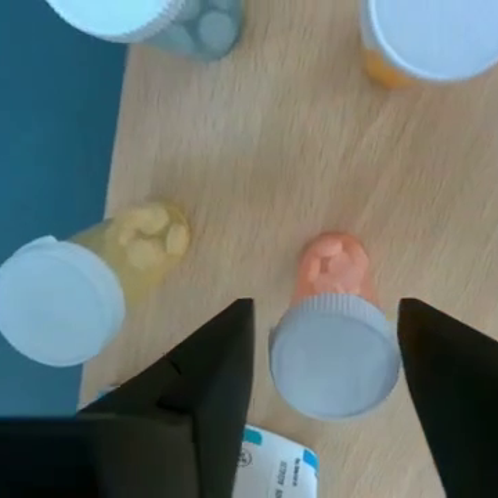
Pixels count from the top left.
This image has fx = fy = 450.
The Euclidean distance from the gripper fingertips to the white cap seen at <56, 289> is 0.06 m.
